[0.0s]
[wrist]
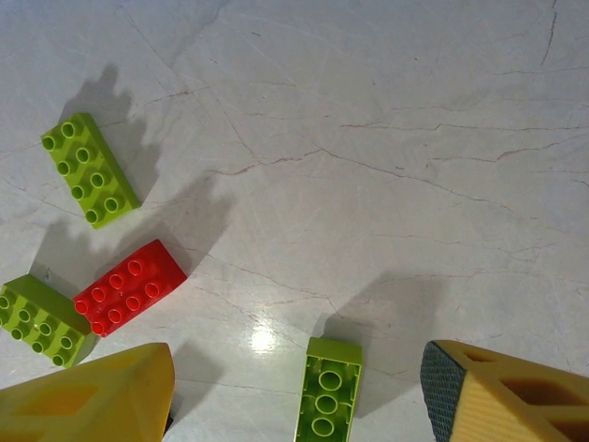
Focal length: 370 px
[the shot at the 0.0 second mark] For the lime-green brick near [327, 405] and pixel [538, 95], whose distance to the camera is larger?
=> lime-green brick near [327, 405]
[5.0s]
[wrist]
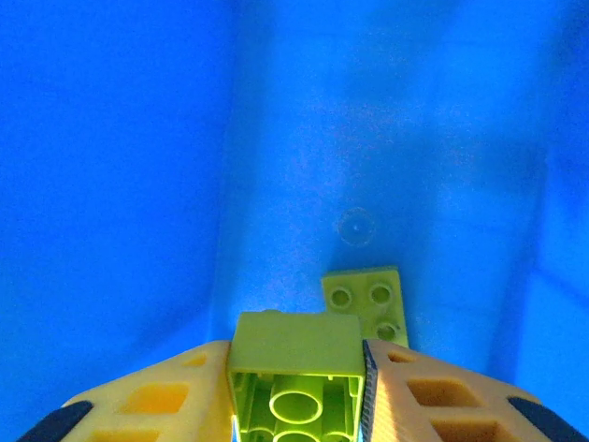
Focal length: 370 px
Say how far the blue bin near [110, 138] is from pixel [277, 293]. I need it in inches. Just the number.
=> 3.9
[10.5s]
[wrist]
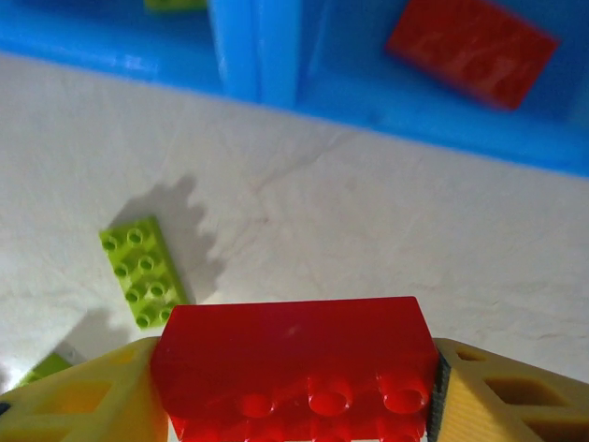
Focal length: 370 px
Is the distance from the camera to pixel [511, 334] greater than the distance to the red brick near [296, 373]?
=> yes
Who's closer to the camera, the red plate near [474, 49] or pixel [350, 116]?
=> pixel [350, 116]
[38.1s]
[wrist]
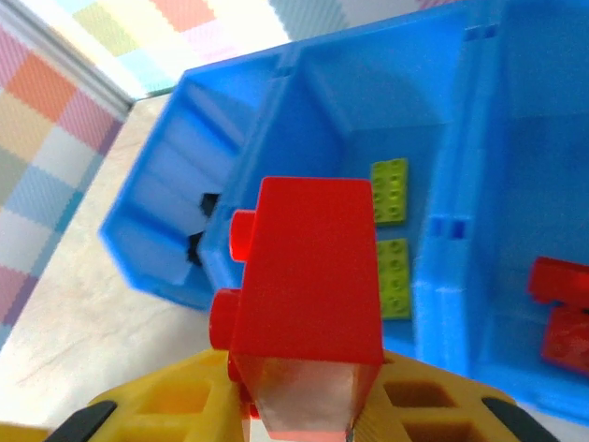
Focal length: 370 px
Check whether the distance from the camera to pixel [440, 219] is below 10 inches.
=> yes
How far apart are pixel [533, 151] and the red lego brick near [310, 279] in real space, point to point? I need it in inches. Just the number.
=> 12.1
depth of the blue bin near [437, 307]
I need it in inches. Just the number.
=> 6.9
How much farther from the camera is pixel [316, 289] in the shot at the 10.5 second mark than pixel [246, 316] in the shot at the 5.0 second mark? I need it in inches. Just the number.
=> 4.8
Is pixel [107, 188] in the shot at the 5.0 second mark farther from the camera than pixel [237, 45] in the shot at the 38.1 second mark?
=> no
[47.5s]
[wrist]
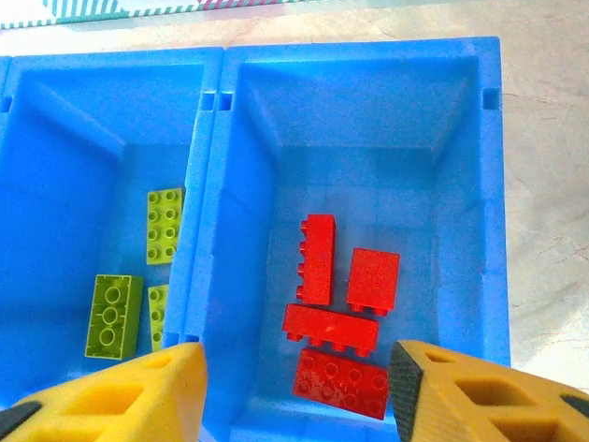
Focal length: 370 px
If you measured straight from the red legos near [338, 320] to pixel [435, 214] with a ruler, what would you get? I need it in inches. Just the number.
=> 4.4
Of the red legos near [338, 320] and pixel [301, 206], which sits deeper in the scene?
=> pixel [301, 206]
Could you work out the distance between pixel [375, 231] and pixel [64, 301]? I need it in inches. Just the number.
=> 9.8
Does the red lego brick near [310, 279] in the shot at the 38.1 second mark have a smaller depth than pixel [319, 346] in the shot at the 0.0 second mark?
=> yes
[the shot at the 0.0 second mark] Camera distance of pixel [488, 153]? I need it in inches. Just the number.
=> 7.4
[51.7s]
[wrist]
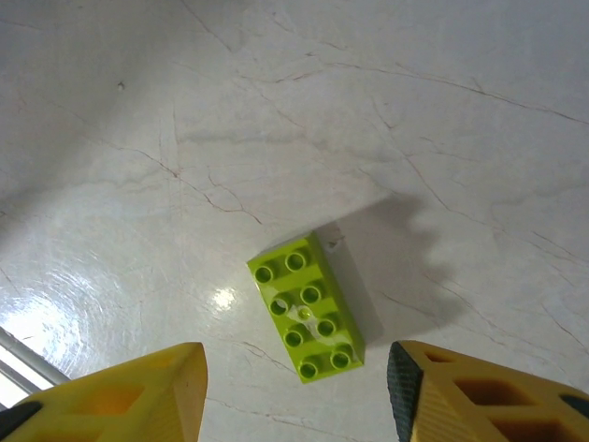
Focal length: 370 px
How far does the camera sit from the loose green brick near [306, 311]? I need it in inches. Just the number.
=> 6.5
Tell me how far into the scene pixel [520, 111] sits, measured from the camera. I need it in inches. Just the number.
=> 6.0
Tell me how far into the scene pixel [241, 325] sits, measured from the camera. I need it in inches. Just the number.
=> 7.7
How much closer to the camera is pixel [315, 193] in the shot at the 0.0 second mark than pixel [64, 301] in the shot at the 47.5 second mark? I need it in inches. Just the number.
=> 3.1
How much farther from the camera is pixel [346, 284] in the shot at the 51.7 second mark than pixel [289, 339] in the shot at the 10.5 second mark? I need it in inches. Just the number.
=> 3.8
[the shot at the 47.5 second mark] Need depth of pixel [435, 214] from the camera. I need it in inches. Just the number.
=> 11.0
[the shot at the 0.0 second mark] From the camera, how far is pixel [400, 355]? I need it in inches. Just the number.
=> 8.7
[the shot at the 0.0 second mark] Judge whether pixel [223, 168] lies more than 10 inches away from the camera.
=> no
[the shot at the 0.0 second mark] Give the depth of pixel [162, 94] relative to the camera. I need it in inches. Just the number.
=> 8.2
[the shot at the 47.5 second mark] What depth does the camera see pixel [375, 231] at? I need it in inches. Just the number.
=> 11.3
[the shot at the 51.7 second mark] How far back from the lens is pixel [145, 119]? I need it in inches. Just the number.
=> 7.4
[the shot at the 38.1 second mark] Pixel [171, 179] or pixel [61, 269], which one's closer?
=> pixel [171, 179]
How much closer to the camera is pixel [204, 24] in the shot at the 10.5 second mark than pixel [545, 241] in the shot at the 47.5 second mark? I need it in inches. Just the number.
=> 3.7
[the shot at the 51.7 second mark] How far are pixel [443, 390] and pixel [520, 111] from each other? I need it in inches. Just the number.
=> 5.3
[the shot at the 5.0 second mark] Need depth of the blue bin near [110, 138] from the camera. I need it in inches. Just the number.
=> 4.0
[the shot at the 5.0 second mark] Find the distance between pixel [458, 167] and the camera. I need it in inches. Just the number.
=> 5.7
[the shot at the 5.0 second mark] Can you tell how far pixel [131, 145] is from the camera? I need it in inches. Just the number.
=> 4.4
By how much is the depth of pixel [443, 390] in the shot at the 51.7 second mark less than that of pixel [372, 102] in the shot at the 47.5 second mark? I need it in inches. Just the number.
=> 6.8
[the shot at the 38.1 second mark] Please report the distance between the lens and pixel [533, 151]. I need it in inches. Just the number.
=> 11.3
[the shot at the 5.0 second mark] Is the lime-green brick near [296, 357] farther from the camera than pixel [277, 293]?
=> no
